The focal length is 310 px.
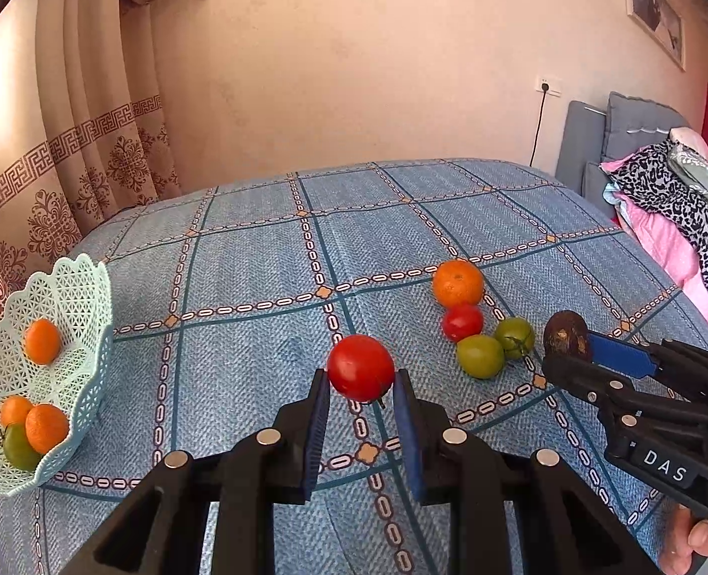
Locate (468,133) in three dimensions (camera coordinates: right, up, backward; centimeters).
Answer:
(45.3, 62.4, -107.0)

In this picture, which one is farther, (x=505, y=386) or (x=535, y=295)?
(x=535, y=295)

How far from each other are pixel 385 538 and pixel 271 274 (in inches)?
8.46

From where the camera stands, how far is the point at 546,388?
0.172 metres

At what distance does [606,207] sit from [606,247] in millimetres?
1186

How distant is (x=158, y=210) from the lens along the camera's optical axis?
0.378m

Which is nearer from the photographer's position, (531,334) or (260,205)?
(531,334)

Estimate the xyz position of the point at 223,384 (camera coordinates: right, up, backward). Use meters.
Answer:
(-0.084, -0.061, -0.178)

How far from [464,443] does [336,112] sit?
3.535 ft

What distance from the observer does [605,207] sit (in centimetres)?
104.5

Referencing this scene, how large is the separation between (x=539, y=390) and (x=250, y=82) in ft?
3.481

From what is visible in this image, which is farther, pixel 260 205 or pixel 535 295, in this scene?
pixel 260 205

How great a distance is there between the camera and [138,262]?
269 millimetres

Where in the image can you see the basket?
[87,294]

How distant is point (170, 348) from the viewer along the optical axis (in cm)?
19.6

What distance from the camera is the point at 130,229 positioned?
33.9 centimetres

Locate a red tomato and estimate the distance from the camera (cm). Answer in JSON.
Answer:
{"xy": [361, 367], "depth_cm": 10.9}

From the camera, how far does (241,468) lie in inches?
2.41

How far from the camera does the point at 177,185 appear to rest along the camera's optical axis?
0.897 metres
